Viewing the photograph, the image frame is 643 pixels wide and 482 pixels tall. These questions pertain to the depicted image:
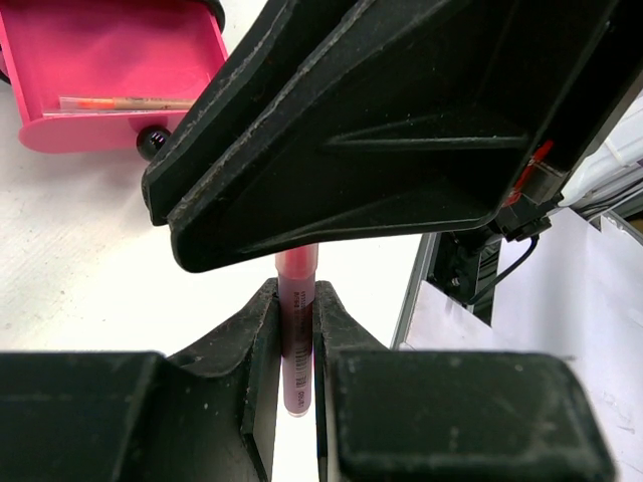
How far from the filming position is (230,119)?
8.7 cm

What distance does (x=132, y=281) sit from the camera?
1.109ft

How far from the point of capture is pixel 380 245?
48.5cm

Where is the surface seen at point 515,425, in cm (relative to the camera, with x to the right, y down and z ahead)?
(1.5, 1.4, 3.0)

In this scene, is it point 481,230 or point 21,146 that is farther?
point 481,230

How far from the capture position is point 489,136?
0.089 m

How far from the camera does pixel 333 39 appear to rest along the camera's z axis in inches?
2.82

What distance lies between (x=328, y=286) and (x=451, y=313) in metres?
0.396

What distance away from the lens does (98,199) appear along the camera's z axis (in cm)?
35.5

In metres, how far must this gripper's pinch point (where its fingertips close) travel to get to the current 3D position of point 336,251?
0.303

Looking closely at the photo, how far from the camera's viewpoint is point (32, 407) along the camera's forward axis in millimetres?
31

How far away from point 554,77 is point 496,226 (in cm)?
43.7

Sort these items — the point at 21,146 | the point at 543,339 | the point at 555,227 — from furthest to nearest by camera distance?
the point at 555,227 > the point at 543,339 > the point at 21,146

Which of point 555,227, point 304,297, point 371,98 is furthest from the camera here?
point 555,227

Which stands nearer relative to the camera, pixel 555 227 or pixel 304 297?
pixel 304 297

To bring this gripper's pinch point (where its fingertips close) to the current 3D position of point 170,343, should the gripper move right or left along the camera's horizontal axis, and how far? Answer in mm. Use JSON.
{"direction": "left", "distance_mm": 115}

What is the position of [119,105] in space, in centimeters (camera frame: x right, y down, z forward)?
(-16.1, -11.5, 32.2)

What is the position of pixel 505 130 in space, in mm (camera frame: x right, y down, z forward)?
(43, -26, 88)

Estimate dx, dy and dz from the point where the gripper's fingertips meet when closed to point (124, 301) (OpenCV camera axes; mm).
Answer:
(-154, 31, 179)

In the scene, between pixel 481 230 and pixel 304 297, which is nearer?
pixel 304 297

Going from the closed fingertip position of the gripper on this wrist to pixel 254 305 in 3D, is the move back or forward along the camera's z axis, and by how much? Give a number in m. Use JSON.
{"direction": "back", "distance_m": 0.037}

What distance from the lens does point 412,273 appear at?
1.604ft

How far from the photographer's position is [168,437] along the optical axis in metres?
0.043

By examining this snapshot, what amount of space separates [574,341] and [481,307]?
0.591 ft

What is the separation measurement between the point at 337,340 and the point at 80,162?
1.201 feet

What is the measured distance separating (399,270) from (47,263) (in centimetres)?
36.0

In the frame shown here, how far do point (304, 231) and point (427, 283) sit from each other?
420 mm
